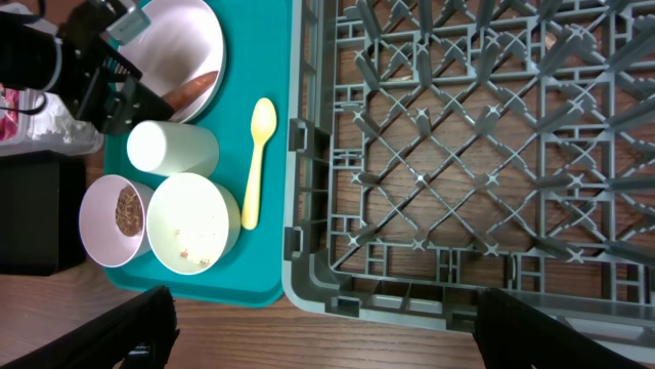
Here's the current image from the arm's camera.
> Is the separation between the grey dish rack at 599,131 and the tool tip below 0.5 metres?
Yes.
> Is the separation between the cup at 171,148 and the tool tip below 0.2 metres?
No.
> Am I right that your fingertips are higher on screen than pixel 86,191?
No.
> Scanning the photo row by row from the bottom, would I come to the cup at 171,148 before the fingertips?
No.
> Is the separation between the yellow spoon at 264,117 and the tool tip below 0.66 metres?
Yes.
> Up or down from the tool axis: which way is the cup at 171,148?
Down.
